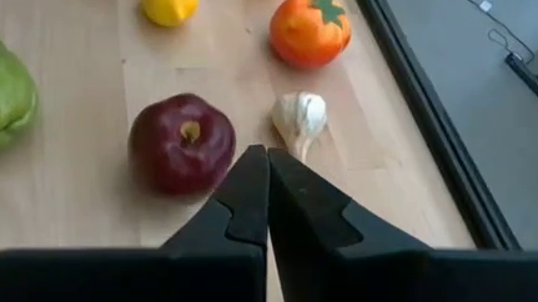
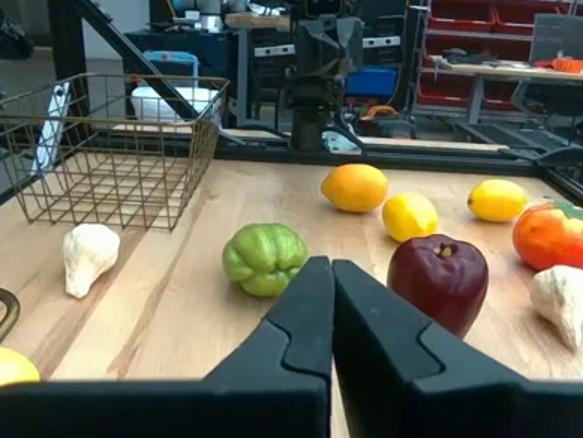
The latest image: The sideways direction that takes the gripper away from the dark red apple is left.
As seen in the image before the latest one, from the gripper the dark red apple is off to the left.
